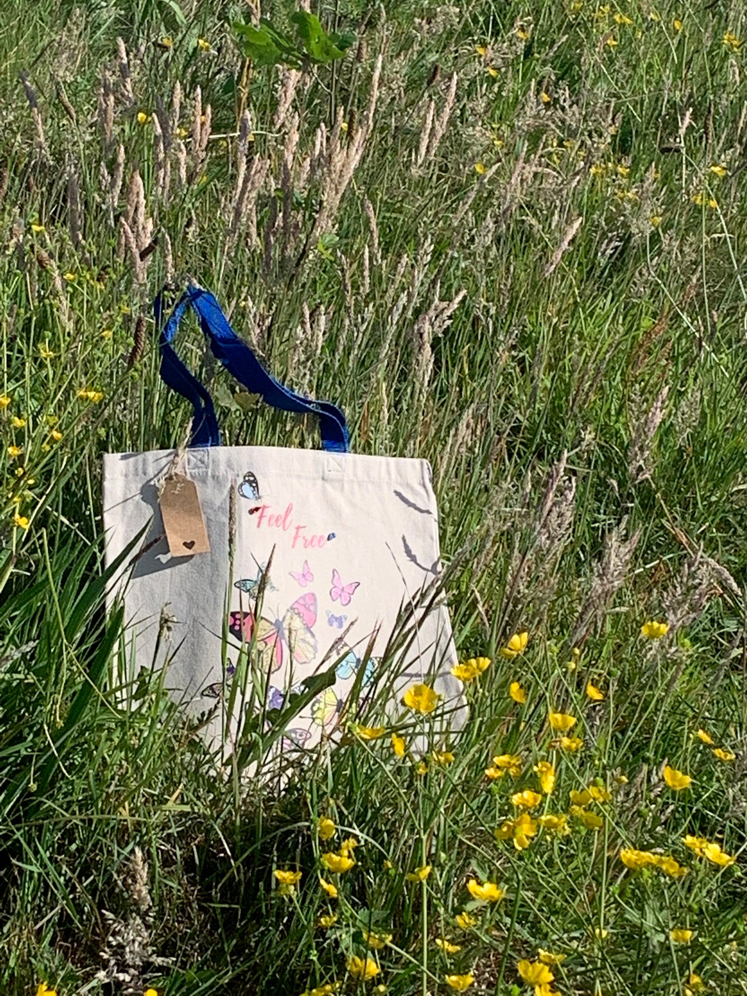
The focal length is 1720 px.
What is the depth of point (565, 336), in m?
2.573
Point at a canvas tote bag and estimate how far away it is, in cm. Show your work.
Location: (307, 549)
Edge pixels: (155, 302), (454, 724)
Size in the image = √((454 − 155)² + (724 − 302)²) = 517 px
Physical size ≈ 57.5 cm
Distance from the camera = focal length × physical size / size in the image = 1720 × 57.5 / 517 = 191.3 cm
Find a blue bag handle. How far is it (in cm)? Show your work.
Location: (237, 369)
Edge pixels: (153, 312), (347, 451)
Size in the image = √((347 − 153)² + (451 − 312)²) = 239 px
Physical size ≈ 27.4 cm
Distance from the camera = focal length × physical size / size in the image = 1720 × 27.4 / 239 = 197.2 cm
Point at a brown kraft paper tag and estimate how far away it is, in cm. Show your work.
Location: (183, 517)
Edge pixels: (174, 474), (190, 556)
Size in the image = √((190 − 174)² + (556 − 474)²) = 84 px
Physical size ≈ 9.1 cm
Distance from the camera = focal length × physical size / size in the image = 1720 × 9.1 / 84 = 186.3 cm
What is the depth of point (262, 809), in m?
1.704
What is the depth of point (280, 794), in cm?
173.1
